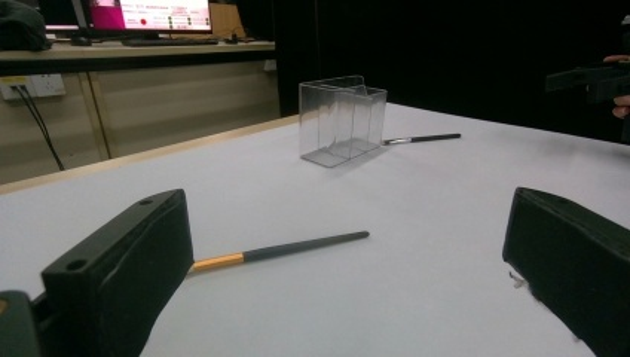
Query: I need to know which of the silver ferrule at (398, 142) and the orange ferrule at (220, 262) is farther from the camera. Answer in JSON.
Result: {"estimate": "silver ferrule"}
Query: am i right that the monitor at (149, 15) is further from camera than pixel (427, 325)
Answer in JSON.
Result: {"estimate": true}
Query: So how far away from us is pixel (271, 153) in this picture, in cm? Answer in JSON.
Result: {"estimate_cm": 46.8}
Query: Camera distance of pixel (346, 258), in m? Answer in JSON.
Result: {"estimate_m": 0.260}
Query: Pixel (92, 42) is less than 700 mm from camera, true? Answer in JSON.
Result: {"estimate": false}
